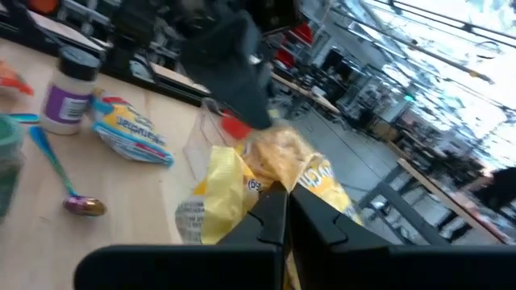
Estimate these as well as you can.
The real-world length of the packet seen at 126,130 comes to approximately 14.6 cm.
The real width of the packet seen at 126,130 is roughly 6.1 cm.
The estimated distance from the packet seen at 126,130 to the spoon seen at 83,205 is 11.6 cm.
Of the spoon seen at 83,205 and the packet seen at 126,130, the one with the larger depth is the packet.
